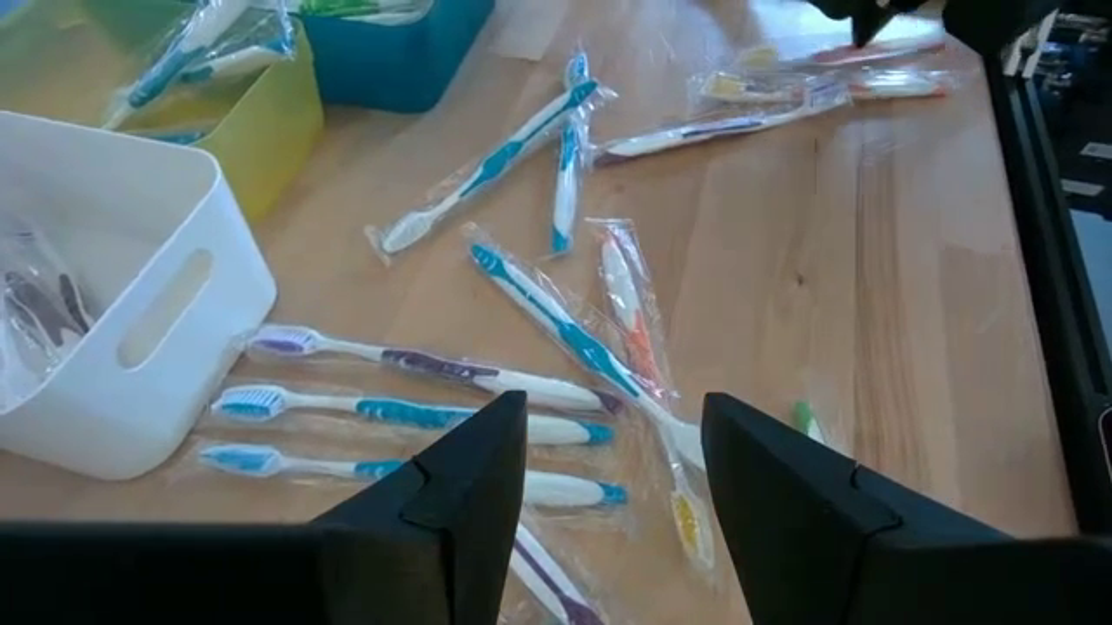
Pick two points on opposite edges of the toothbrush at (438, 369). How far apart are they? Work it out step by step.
True span ≈ 18.5 cm
Edge pixels: (253, 335), (621, 403)
Span in the image = sqrt((621 - 253)^2 + (403 - 335)^2) = 374 px
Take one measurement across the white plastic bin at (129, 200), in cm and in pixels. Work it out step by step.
True span ≈ 15.4 cm
Edge pixels: (138, 139), (138, 474)
Span in the image = 474 - 139 = 335 px
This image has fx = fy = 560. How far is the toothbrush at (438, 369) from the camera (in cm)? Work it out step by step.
Distance = focal length * true span / span in the image = 560 * 18.5 / 374 = 27.7 cm
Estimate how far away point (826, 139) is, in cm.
37.9
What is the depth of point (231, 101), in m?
0.356
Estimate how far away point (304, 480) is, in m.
0.246
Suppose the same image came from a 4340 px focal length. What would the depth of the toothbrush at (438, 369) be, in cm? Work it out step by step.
Distance = focal length * true span / span in the image = 4340 * 18.5 / 374 = 214.7 cm
